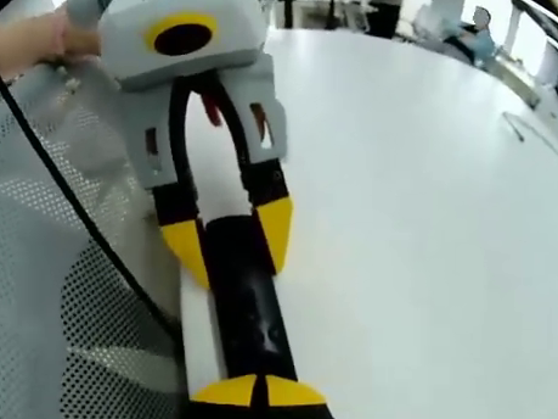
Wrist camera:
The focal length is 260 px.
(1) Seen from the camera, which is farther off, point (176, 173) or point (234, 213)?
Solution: Point (234, 213)
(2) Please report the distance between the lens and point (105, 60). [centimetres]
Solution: 7.7 centimeters
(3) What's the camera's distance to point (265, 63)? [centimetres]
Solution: 12.7 centimeters
